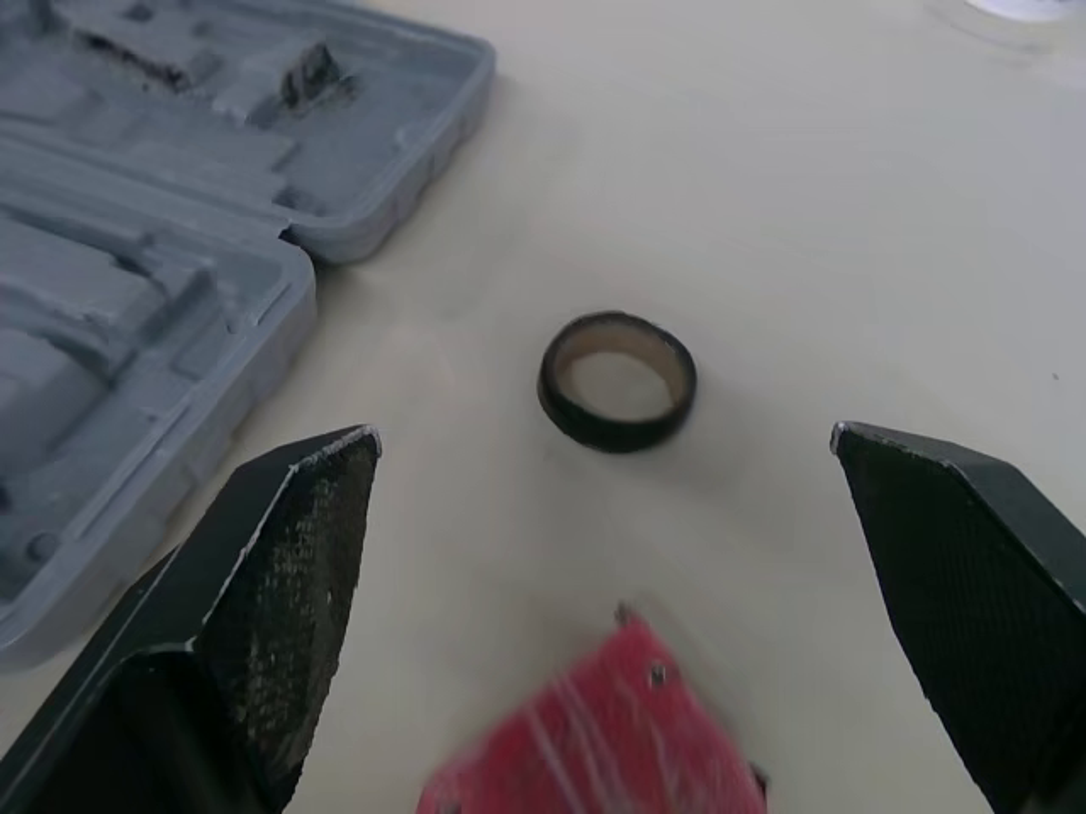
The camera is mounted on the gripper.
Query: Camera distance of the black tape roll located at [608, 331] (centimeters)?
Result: 20cm
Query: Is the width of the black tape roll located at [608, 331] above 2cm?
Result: yes
